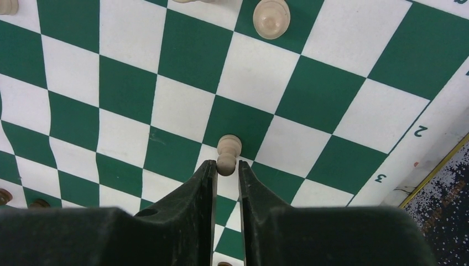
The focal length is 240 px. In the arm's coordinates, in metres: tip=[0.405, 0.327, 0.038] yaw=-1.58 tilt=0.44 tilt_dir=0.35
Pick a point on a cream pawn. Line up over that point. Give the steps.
Cream pawn: pixel (228, 148)
Spot straight below the gripper: (227, 165)
Error right in the image ≈ 0.000 m
Error up in the image ≈ 0.009 m
Image right, in the arm's axes = (cos(yaw), sin(yaw)) = (cos(-1.58), sin(-1.58)) = (-0.009, -1.000)
Image up, in the arm's axes = (-sin(yaw), cos(yaw)) = (1.000, -0.009)
Move = error right · image right + error up · image up = 0.000 · (-0.009, -1.000) + 0.009 · (1.000, -0.009) = (0.009, 0.000) m
New position = tip + move = (0.405, 0.327) + (0.009, 0.000) = (0.414, 0.327) m
Distance to move = √(0.009² + 0.000²) = 0.009 m
Lined up already (within 0.02 m)? 0.009 < 0.02, so yes
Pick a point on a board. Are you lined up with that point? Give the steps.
Board: pixel (188, 52)
Spot straight below the gripper: (227, 165)
Error right in the image ≈ -0.024 m
Error up in the image ≈ 0.064 m
Image right, in the arm's axes = (cos(yaw), sin(yaw)) = (cos(-1.58), sin(-1.58)) = (-0.009, -1.000)
Image up, in the arm's axes = (-sin(yaw), cos(yaw)) = (1.000, -0.009)
Move = error right · image right + error up · image up = -0.024 · (-0.009, -1.000) + 0.064 · (1.000, -0.009) = (0.064, 0.023) m
New position = tip + move = (0.405, 0.327) + (0.064, 0.023) = (0.469, 0.350) m
Distance to move = √(0.064² + 0.023²) = 0.068 m
Lined up (within 0.02 m)? 0.068 ≥ 0.02, so no
